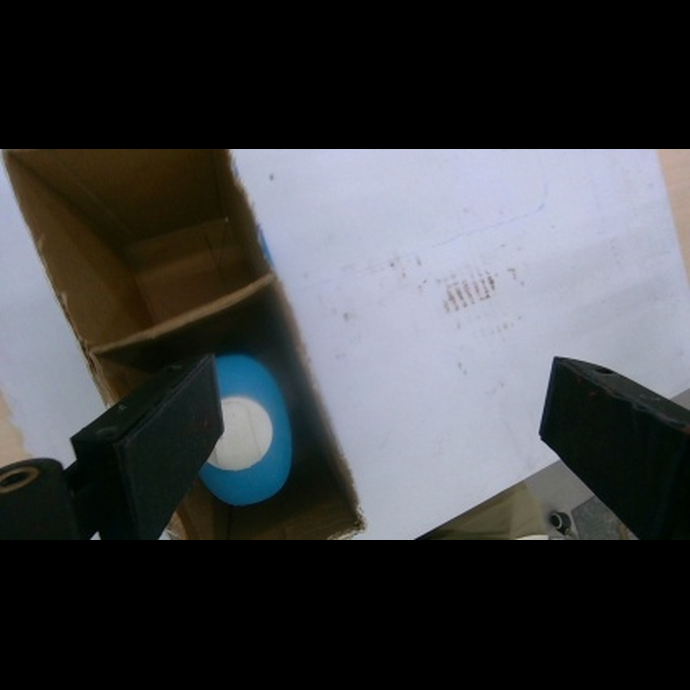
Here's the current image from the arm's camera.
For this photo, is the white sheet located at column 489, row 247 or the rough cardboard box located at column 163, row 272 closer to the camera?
The rough cardboard box.
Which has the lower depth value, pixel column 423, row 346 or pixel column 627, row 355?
Pixel column 423, row 346.
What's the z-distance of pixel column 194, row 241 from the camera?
32.5 centimetres.
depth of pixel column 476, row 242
40.4 centimetres.
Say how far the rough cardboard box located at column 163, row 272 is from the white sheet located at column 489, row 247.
34.8 centimetres.
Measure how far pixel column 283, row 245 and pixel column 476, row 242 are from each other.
22.0 centimetres.
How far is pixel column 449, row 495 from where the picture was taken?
39.1 centimetres.
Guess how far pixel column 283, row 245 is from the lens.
34.7 centimetres.
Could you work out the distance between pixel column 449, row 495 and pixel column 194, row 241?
37.4 centimetres.
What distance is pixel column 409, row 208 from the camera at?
38.3 centimetres.
